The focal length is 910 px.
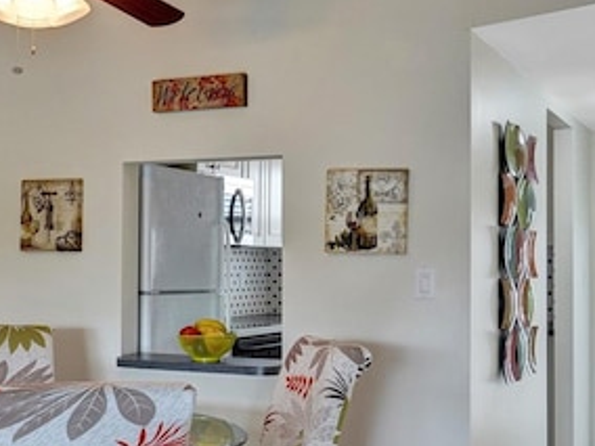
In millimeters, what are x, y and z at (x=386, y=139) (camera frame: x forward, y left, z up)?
(3415, -323, 306)

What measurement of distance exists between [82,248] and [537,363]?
2.14 metres

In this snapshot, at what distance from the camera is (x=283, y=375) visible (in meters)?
3.06

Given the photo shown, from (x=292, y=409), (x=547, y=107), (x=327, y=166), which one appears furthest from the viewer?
(x=547, y=107)

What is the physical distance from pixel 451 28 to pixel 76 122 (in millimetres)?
1624

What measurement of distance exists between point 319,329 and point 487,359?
0.63 metres

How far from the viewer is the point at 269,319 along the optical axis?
5.89 metres

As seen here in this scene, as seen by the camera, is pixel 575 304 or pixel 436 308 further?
pixel 575 304

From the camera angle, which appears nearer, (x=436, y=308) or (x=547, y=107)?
(x=436, y=308)

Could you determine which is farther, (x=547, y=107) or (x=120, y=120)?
(x=547, y=107)

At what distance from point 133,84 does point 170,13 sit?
1.15 meters

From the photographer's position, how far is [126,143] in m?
3.81

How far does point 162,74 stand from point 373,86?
906 mm

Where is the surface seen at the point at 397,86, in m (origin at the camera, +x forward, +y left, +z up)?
(3.40, -0.36, 0.49)

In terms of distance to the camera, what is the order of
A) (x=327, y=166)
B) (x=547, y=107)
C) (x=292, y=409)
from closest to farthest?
1. (x=292, y=409)
2. (x=327, y=166)
3. (x=547, y=107)

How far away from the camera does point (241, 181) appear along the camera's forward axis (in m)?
5.32

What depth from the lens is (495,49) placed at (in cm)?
354

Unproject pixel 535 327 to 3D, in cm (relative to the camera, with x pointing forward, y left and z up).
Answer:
(422, -107, -48)

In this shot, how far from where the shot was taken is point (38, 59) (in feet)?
13.1

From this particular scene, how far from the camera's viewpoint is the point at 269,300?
5976 millimetres

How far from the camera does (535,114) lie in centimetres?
426

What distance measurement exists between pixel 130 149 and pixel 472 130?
1401mm

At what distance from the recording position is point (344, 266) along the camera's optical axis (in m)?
3.44
